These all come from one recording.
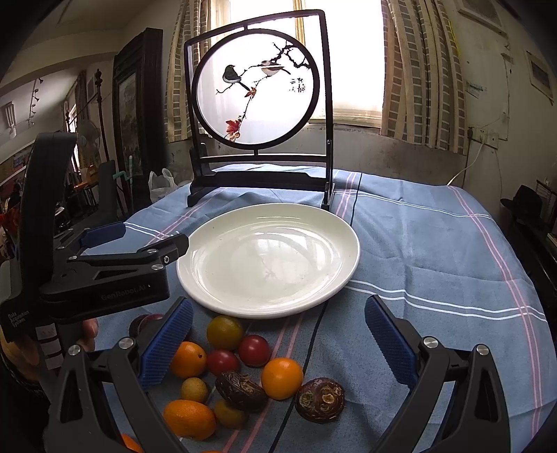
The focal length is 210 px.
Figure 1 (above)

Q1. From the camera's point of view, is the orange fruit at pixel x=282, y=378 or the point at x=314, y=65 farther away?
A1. The more distant is the point at x=314, y=65.

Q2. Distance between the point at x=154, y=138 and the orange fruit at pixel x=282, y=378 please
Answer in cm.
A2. approx 169.1 centimeters

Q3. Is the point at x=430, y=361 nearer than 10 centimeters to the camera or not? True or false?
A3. true

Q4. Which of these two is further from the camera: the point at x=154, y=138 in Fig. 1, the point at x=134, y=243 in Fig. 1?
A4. The point at x=154, y=138 in Fig. 1.

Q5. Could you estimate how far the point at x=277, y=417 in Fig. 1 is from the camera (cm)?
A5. Around 13.4 centimeters.

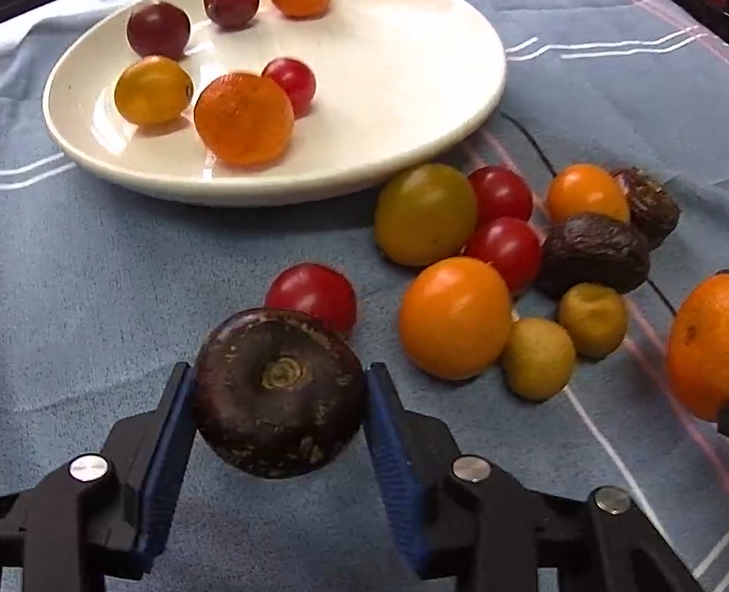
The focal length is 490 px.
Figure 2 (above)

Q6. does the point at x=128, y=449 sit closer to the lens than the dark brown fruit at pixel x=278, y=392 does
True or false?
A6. true

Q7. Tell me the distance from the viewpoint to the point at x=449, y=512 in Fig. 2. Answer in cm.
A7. Around 7.8 centimeters.

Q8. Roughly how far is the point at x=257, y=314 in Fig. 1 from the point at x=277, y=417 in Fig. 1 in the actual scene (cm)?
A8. Around 10.0 centimeters.

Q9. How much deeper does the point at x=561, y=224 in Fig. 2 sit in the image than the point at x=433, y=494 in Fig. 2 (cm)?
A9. Just about 9.1 centimeters.

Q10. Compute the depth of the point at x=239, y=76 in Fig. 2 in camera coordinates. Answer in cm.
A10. 18.9 centimeters from the camera.

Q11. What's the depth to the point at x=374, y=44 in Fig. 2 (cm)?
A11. Depth: 28.0 centimeters.

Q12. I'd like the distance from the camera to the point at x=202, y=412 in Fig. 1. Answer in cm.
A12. The camera is 11.2 centimeters from the point at x=202, y=412 in Fig. 1.

